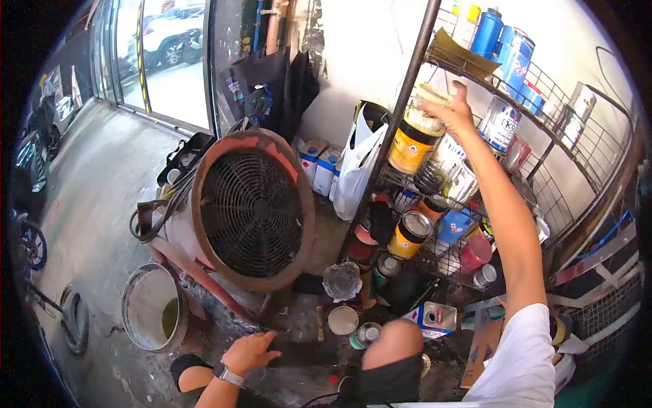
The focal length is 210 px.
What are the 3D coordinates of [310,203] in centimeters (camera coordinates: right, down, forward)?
(-8.1, -3.1, 77.7)

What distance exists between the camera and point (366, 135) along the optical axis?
0.51 m

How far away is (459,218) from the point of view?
62.5 centimetres

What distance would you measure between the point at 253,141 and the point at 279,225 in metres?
0.27

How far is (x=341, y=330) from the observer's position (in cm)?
75.1

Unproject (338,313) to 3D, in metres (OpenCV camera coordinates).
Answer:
(0.023, 0.398, 0.753)

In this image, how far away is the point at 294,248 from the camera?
0.69 metres

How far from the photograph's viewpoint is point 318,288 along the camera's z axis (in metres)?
0.89

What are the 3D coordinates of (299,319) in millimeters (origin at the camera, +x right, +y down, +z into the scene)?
(-138, 451, 783)

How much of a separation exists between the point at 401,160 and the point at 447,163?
118 mm

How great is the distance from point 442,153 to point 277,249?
0.54m

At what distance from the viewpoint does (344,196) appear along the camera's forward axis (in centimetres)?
59.3

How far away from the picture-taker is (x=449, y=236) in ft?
2.29

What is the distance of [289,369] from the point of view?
2.076ft

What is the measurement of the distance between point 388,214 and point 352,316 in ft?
1.40

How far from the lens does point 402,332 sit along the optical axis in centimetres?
42.4

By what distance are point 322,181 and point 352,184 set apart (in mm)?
608
